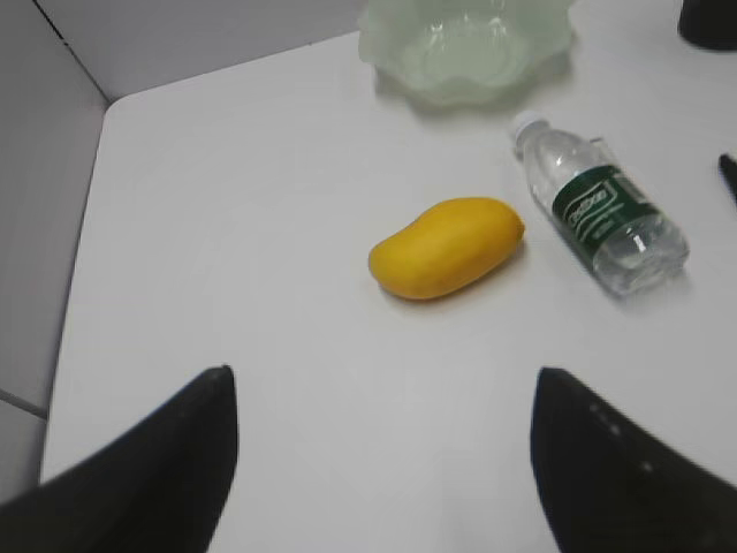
Tip to tip, the mango measures about 108 millimeters.
To grasp the mango, the gripper must open about 63 millimeters.
The z-distance from the camera to the mango is 406 millimeters.
Measured in 3D, the distance from the bottle at (628, 242) to the mango at (462, 236) is 108 millimeters.
Based on the photo, the length of the bottle is estimated at 172 millimeters.
